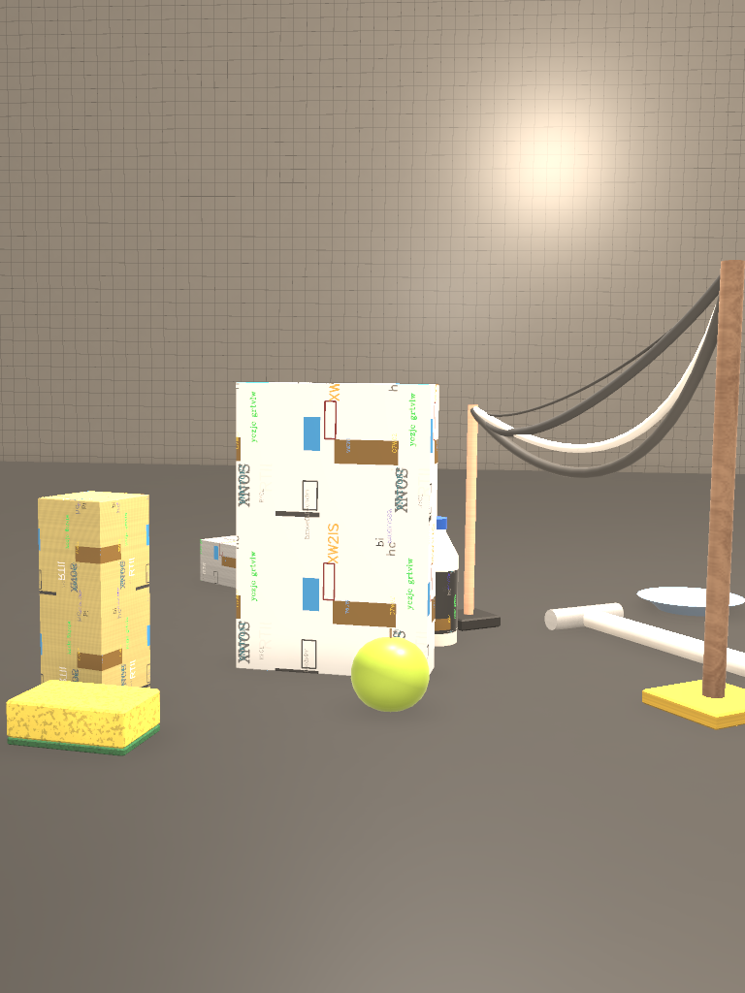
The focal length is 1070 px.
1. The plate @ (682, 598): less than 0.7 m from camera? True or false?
false
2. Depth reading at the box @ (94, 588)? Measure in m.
0.97
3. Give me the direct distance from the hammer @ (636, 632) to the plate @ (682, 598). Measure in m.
0.30
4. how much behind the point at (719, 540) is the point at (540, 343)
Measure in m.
3.12
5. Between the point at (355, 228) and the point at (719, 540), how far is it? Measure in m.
3.33
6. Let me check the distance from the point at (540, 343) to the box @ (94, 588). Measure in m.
3.36
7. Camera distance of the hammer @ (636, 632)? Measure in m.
1.30
